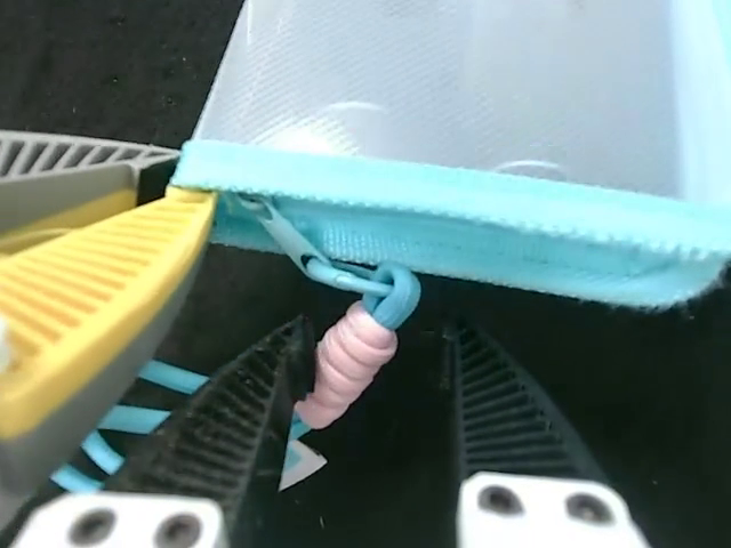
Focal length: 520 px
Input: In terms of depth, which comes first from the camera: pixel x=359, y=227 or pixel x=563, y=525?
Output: Pixel x=563, y=525
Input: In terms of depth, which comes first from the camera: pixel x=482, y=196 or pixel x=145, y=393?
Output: Pixel x=482, y=196
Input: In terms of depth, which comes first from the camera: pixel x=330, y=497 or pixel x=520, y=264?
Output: Pixel x=520, y=264
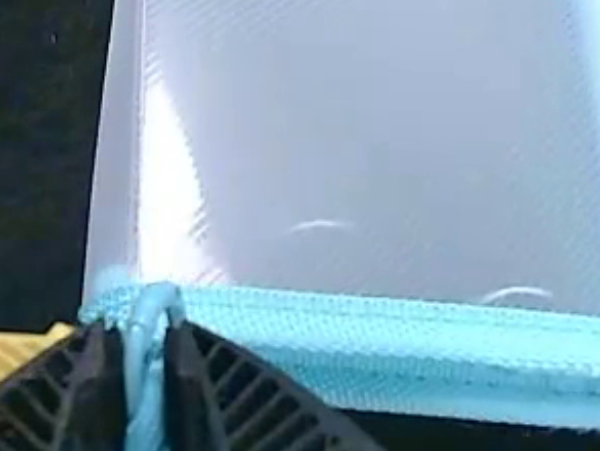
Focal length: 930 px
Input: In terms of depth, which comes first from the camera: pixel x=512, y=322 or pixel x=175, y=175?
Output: Pixel x=512, y=322
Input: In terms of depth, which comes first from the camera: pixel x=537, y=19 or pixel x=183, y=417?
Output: Pixel x=183, y=417
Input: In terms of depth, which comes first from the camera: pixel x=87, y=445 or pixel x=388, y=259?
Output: Pixel x=87, y=445
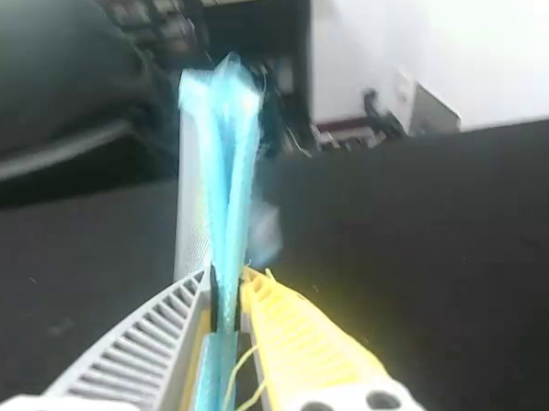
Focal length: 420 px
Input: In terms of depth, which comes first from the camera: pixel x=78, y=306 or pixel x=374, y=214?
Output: Pixel x=78, y=306
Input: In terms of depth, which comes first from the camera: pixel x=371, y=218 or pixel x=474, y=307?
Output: Pixel x=474, y=307
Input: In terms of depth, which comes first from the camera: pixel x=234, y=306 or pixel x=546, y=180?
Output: Pixel x=234, y=306
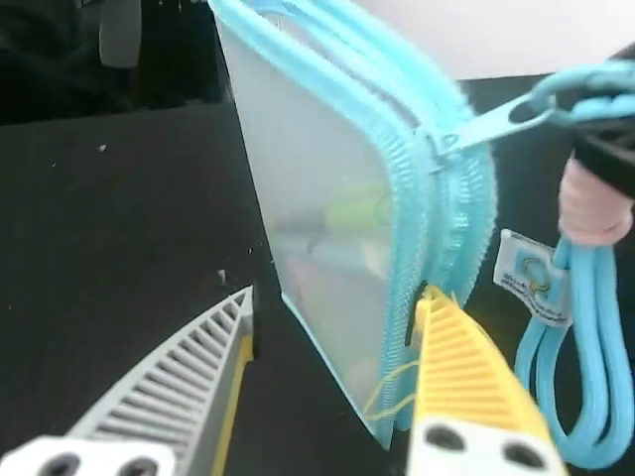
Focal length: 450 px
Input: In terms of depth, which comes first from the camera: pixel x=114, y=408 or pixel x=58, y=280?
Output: Pixel x=114, y=408
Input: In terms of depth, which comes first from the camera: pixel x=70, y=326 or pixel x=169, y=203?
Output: Pixel x=70, y=326
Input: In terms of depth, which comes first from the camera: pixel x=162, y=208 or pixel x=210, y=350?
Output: Pixel x=210, y=350
